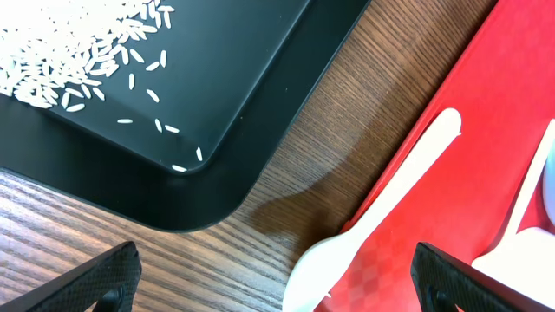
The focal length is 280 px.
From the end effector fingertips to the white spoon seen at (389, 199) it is 10.8 centimetres.
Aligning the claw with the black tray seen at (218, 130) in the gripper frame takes 2.9 centimetres left and 2.3 centimetres up.
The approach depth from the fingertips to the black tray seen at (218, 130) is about 6.0 centimetres.
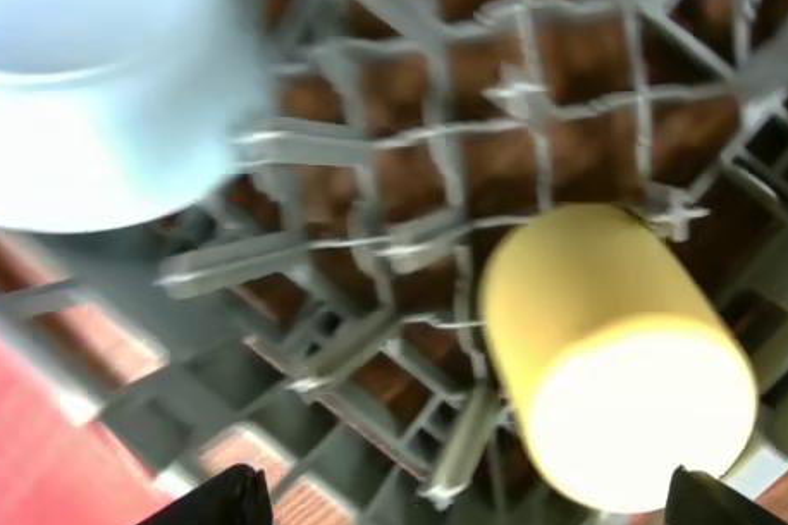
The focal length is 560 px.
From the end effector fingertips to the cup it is 5.3 centimetres.
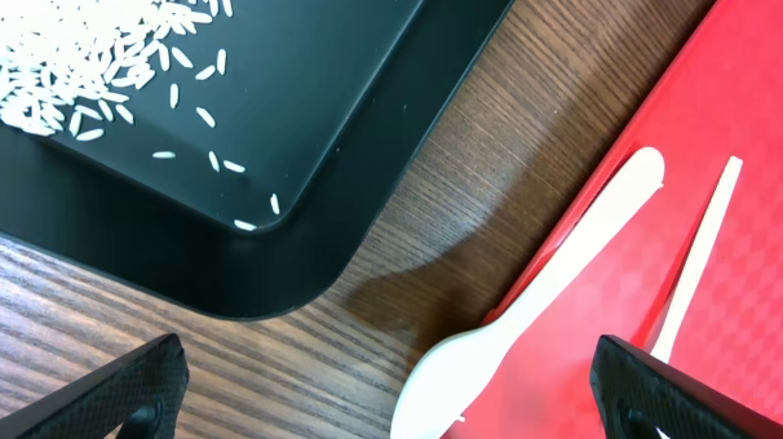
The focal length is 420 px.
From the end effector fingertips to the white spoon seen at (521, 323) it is 7.9 centimetres.
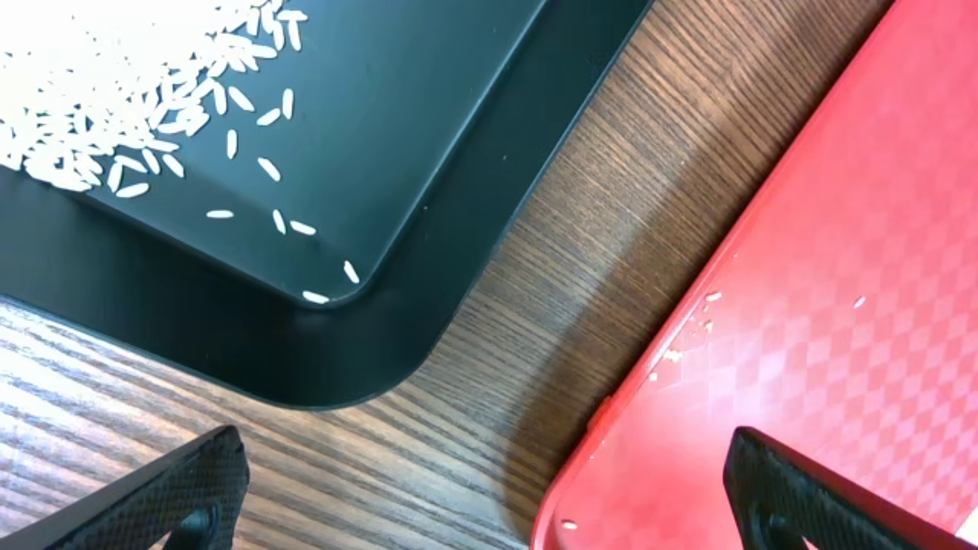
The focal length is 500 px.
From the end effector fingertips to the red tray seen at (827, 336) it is 18.1 centimetres.
